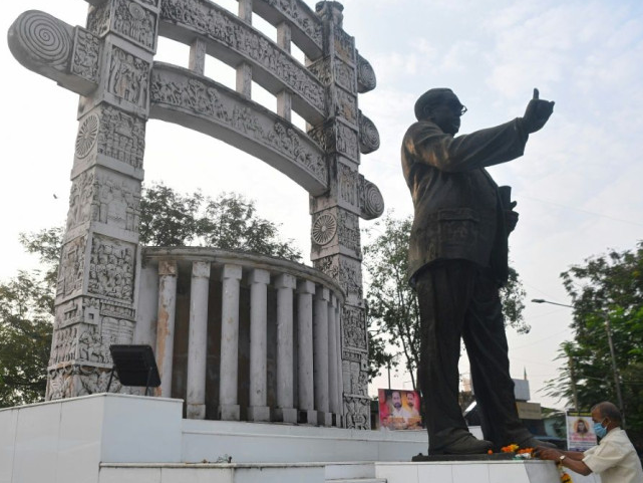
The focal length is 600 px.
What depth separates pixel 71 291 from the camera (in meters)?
8.46

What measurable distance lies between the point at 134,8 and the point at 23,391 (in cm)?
1753

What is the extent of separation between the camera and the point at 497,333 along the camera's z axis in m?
4.99

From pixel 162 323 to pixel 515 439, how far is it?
5917 millimetres

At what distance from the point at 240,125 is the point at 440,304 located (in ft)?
25.2

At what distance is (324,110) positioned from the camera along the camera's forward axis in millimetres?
14271

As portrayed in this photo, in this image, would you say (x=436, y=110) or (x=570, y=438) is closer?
(x=436, y=110)

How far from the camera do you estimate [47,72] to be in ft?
29.5

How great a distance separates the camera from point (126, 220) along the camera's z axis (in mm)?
9047

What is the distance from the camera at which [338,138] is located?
1408cm

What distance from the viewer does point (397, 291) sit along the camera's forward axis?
83.9ft

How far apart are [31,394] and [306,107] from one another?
16365 millimetres

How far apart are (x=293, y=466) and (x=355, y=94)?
40.8 feet

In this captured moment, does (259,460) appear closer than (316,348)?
Yes

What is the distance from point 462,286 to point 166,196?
20.1 metres

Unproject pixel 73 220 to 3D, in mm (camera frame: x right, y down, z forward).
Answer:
(-3711, -315, 8924)

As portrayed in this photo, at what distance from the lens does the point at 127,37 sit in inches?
385

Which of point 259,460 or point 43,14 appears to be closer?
point 259,460

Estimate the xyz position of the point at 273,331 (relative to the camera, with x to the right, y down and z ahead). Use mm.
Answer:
(-855, 1605, 10582)

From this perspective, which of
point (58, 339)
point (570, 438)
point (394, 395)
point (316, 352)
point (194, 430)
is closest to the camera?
point (194, 430)

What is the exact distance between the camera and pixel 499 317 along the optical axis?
5.11 m

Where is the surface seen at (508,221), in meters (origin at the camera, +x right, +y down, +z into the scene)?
(1.70, -0.18, 5.40)

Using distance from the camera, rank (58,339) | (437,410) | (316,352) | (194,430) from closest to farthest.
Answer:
(437,410)
(194,430)
(58,339)
(316,352)
